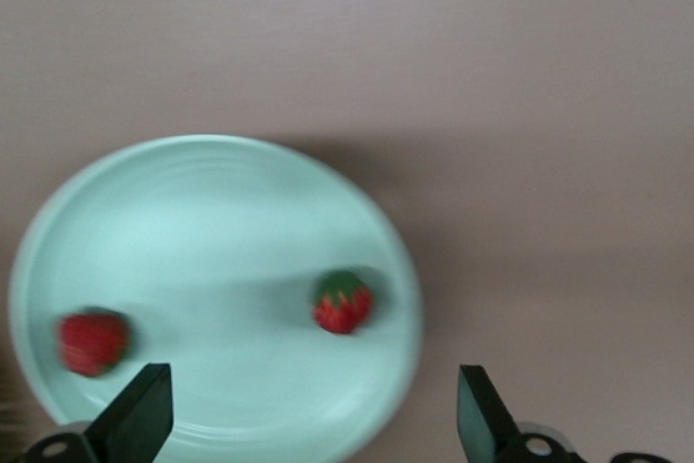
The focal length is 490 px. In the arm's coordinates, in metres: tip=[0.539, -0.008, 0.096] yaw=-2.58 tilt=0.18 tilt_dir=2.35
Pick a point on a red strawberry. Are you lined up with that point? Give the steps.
Red strawberry: pixel (345, 298)
Going straight down, the gripper lands at: (320, 259)
Offset right in the picture ≈ 0.012 m
Offset up in the picture ≈ -0.012 m
Picture right, in the arm's axes = (cos(yaw), sin(yaw)) = (cos(-2.58), sin(-2.58)) = (-0.846, -0.533)
Picture up, in the arm's axes = (-sin(yaw), cos(yaw)) = (0.533, -0.846)
Move = offset right · picture right + offset up · picture up = 0.012 · (-0.846, -0.533) + (-0.012) · (0.533, -0.846) = (-0.017, 0.004) m
Goal = tip + move = (0.539, -0.008) + (-0.017, 0.004) = (0.522, -0.004) m
Length of the move = √((-0.017)² + 0.004²) = 0.017 m
Lined up (within 0.02 m)? 0.017 < 0.02, so yes
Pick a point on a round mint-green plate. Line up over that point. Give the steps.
Round mint-green plate: pixel (200, 236)
Going straight down, the gripper lands at: (320, 259)
Offset right in the picture ≈ -0.063 m
Offset up in the picture ≈ 0.015 m
Picture right, in the arm's axes = (cos(yaw), sin(yaw)) = (cos(-2.58), sin(-2.58)) = (-0.846, -0.533)
Picture up, in the arm's axes = (-sin(yaw), cos(yaw)) = (0.533, -0.846)
Move = offset right · picture right + offset up · picture up = -0.063 · (-0.846, -0.533) + 0.015 · (0.533, -0.846) = (0.061, 0.021) m
Goal = tip + move = (0.539, -0.008) + (0.061, 0.021) = (0.600, 0.013) m
Length of the move = √(0.061² + 0.021²) = 0.065 m
Already lined up (within 0.02 m)? 0.065 ≥ 0.02, so no
